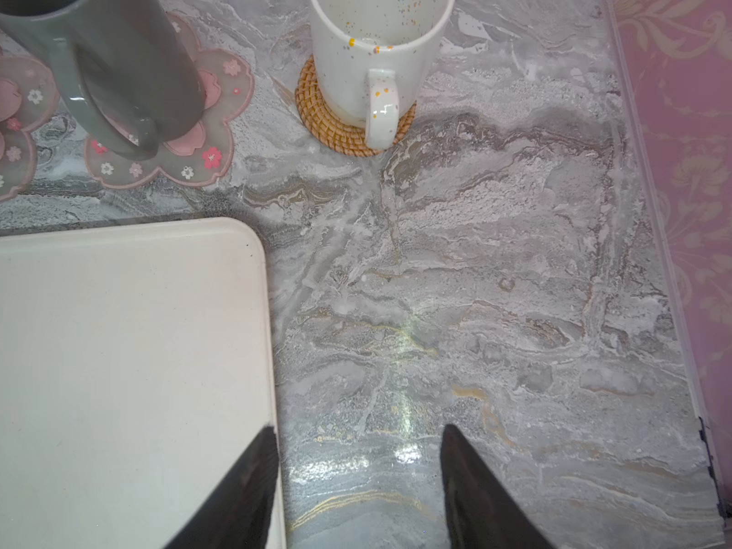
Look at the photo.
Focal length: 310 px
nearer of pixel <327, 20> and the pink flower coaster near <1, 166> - pixel <327, 20>
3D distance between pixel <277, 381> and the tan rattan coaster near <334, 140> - 0.194 m
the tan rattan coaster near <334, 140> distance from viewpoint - 0.265 m
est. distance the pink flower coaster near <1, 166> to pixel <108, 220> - 0.093 m
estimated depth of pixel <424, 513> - 0.247 m
